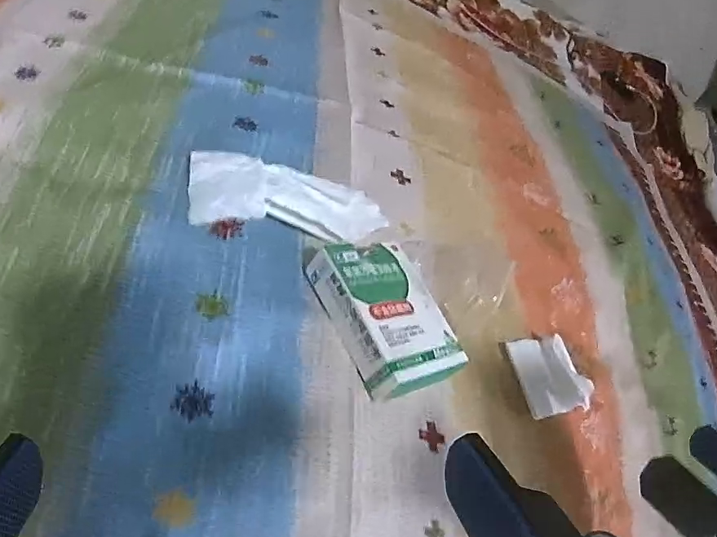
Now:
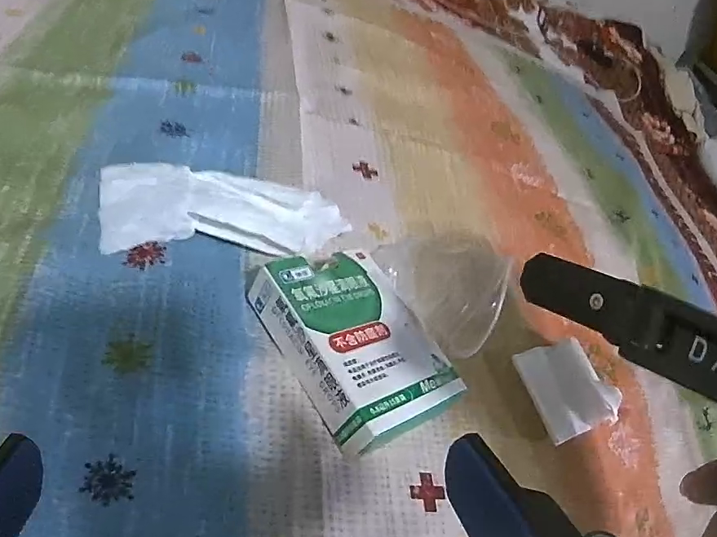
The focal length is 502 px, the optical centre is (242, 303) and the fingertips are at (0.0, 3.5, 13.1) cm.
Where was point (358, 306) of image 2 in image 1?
[391, 286]
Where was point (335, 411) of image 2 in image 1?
[369, 363]
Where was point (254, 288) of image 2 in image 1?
[312, 264]
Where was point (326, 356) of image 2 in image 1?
[366, 320]
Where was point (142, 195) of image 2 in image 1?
[225, 179]
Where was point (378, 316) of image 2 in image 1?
[405, 296]
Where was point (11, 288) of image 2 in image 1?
[115, 241]
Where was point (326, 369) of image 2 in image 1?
[366, 330]
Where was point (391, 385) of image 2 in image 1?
[412, 349]
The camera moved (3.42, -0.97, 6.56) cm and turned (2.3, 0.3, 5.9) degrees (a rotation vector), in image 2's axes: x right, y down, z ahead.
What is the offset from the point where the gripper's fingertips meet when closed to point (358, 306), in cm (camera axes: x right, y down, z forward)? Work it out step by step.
Same point in image 1: (391, 286)
Lens distortion: too large to triangulate
Depth: about 24.2 cm
Right of the camera = (x - centre x) * depth / focal length = (358 - 242) * 24.2 / 502 = 5.6 cm
Down from the camera = (y - centre y) * depth / focal length = (306 - 303) * 24.2 / 502 = 0.1 cm
Offset = (right, down, depth) - fingertips = (5.6, 0.1, 24.2) - (0.0, 3.5, 13.1) = (5.6, -3.4, 11.1) cm
Between the fingers? no
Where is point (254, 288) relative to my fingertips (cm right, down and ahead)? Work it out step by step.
Same point in image 1: (312, 264)
Lens distortion: small
With the camera's turn undone = (312, 264) rotated by (-2.3, -0.3, -5.9) degrees = (306, 277)
Shift in x = 306 - 254 = 52 px
Pixels from centre = 306 - 242 = 64 px
Depth = (focal length * move right - pixels from centre * move ahead) / shift = (502 * 3.42 - 64 * 6.56) / 52 = (1716.84 - 419.84) / 52 = 1297 / 52 = 24.9 cm
Right of the camera = (x - centre x) * depth / focal length = (254 - 242) * 24.9 / 502 = 0.6 cm
Down from the camera = (y - centre y) * depth / focal length = (288 - 303) * 24.9 / 502 = -0.7 cm
Offset = (right, down, depth) - fingertips = (0.6, -0.7, 24.9) - (0.0, 3.5, 13.1) = (0.6, -4.2, 11.8) cm
Between the fingers? no
